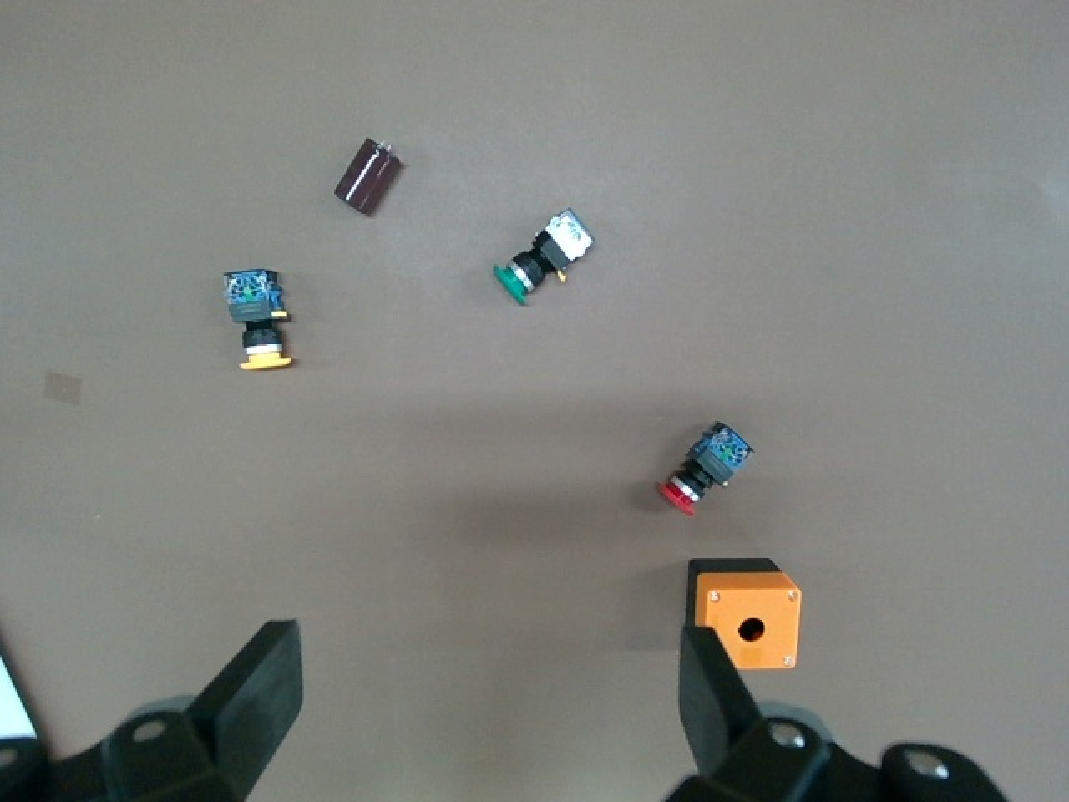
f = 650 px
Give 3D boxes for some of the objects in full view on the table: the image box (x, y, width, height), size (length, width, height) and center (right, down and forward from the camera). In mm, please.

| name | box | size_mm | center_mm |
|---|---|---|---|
| dark brown cylinder | [334, 139, 69, 77] | [54, 31, 25] | [-129, -177, 511] |

